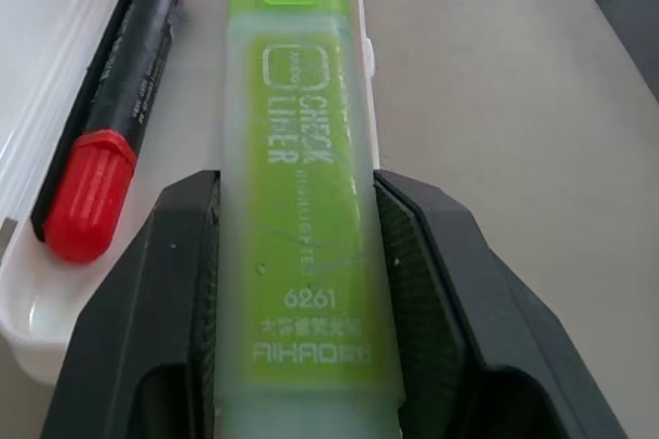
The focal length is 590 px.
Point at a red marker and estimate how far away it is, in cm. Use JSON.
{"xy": [82, 220], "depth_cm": 14.9}
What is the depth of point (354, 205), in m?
0.089
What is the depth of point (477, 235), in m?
0.075
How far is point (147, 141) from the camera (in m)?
0.188
